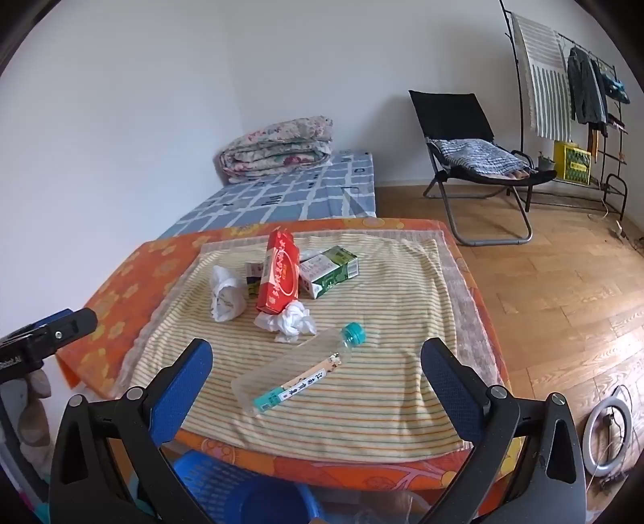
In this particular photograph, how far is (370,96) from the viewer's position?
4.791 feet

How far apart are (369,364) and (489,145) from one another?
1.41 m

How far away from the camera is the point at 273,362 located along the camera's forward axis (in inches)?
13.10

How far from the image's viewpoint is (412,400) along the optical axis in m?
0.26

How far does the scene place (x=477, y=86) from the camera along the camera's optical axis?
116.0 centimetres

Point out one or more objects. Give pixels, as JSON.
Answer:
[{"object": "clear plastic bottle", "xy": [298, 371]}]

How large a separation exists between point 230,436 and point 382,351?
24.0 cm

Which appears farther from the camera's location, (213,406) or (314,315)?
(314,315)

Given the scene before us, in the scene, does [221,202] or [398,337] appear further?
[221,202]

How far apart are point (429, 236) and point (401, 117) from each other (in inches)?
56.45

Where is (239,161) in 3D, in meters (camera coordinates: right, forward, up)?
(-0.501, 1.441, 0.684)

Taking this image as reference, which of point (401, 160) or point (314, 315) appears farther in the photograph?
point (401, 160)

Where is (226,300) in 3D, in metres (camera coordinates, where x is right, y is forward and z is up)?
(-0.159, 0.411, -0.056)

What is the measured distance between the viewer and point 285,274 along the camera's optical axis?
0.40m

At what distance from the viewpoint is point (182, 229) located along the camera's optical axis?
3.252 feet

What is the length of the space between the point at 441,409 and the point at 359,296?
0.24m

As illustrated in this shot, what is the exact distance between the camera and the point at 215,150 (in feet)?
4.72

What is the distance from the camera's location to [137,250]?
0.88m
